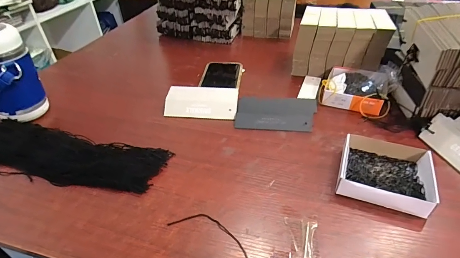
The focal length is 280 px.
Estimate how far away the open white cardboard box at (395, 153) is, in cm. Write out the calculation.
Opposite edges: (337, 176), (439, 198)
Real size ≈ 13.6 cm
Size in the image = √((439 − 337)² + (198 − 176)²) = 104 px
Depth = focal length × real size / size in the image = 280 × 13.6 / 104 = 36.6 cm
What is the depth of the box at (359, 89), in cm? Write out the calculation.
Opposite edges: (321, 88), (387, 96)
Real size ≈ 12.0 cm
Size in the image = √((387 − 321)² + (96 − 88)²) = 66 px
Depth = focal length × real size / size in the image = 280 × 12.0 / 66 = 50.9 cm
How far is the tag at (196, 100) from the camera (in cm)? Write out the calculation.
Opposite edges: (164, 101), (237, 104)
Real size ≈ 12.8 cm
Size in the image = √((237 − 164)² + (104 − 101)²) = 73 px
Depth = focal length × real size / size in the image = 280 × 12.8 / 73 = 49.1 cm
